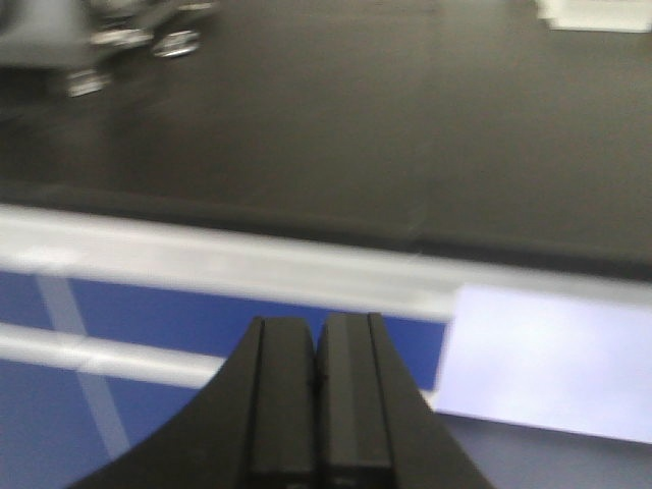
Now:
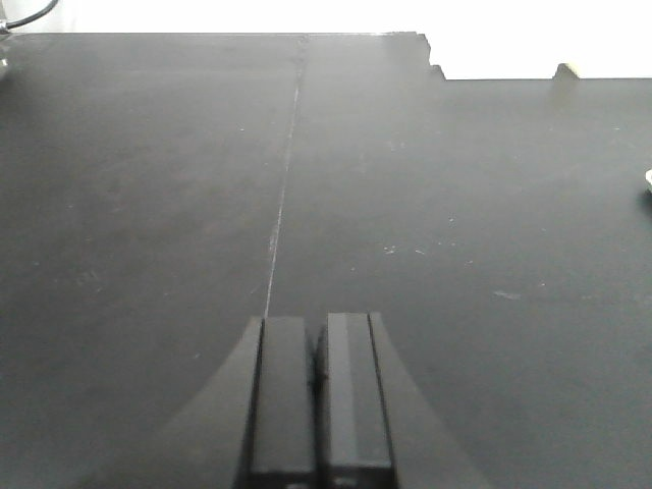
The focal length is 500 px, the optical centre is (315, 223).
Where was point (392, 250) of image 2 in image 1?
[504, 119]
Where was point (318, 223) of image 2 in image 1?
[450, 103]
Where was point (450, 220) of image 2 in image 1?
[548, 108]
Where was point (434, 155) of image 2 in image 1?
[539, 73]
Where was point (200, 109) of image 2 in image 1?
[356, 39]
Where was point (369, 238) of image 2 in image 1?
[487, 113]
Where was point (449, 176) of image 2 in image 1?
[550, 86]
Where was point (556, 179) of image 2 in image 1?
[634, 92]
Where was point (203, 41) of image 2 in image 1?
out of view
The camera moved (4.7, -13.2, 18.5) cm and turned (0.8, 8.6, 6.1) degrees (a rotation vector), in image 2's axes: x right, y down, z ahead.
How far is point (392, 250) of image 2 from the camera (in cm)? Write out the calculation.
Same point in image 1: (504, 119)
Lens distortion: small
With the camera's turn undone = (504, 119) rotated by (-0.8, -8.6, -6.1) degrees = (411, 116)
Shift in y = 116 - 250 = -134 px
Pixels from centre = 116 - 223 = -107 px
Depth = (focal length * move down - pixels from centre * move ahead) / shift = (500 * (-13.2) - (-107) * 18.5) / (-134) = (-6600 - (-1979.5)) / (-134) = -4620.5 / (-134) = 34.5 cm
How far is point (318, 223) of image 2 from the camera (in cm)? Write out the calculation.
Same point in image 1: (450, 103)
Lens distortion: small
With the camera's turn undone = (450, 103) rotated by (-0.8, -8.6, -6.1) degrees = (359, 104)
Shift in y = 104 - 223 = -119 px
Pixels from centre = 104 - 223 = -119 px
Depth = (focal length * move down - pixels from centre * move ahead) / shift = (500 * (-13.2) - (-119) * 18.5) / (-119) = (-6600 - (-2201.5)) / (-119) = -4398.5 / (-119) = 37.0 cm
